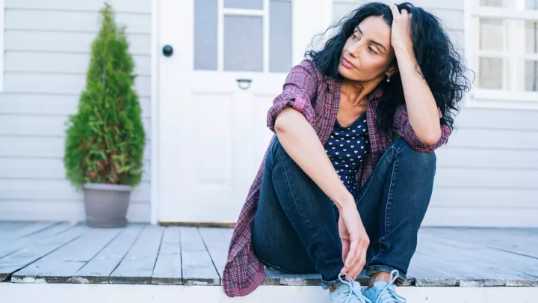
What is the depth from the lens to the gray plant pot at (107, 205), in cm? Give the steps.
Edges: (82, 188), (132, 188)
True span parallel to the image plane ≈ 28.1 cm
Apparent span = 132 - 82 = 50 px
Focal length ≈ 500 px
Depth = focal length × true span / apparent span = 500 × 28.1 / 50 = 281.0 cm
